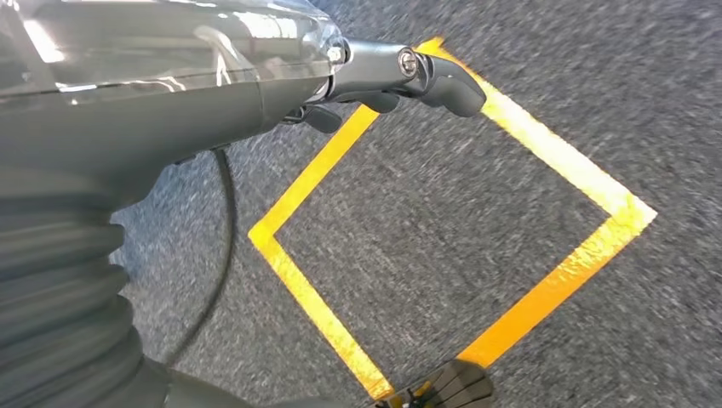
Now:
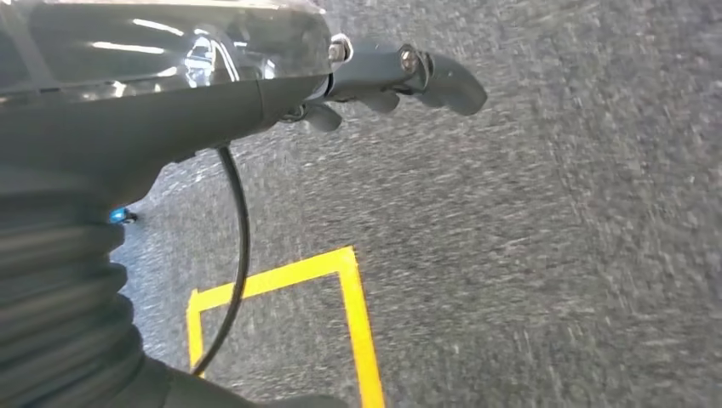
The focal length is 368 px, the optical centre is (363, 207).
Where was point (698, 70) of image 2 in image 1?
[594, 40]
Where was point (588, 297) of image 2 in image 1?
[513, 248]
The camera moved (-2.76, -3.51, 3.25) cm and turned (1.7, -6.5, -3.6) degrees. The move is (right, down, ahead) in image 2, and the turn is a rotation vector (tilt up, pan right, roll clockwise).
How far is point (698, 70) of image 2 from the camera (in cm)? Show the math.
Match in image 1: (594, 40)
Lens distortion: small
With the camera's turn undone = (594, 40) rotated by (-1.7, 6.5, 3.6) degrees = (664, 57)
Shift in x = 664 − 698 = -34 px
Pixels from centre = 664 − 363 = 301 px
Depth = (focal length × move right − pixels from centre × move ahead) / shift = (368 × (-2.76) − 301 × 3.25) / (-34) = (-1015.68 − 978.25) / (-34) = -1993.93 / (-34) = 58.6 cm
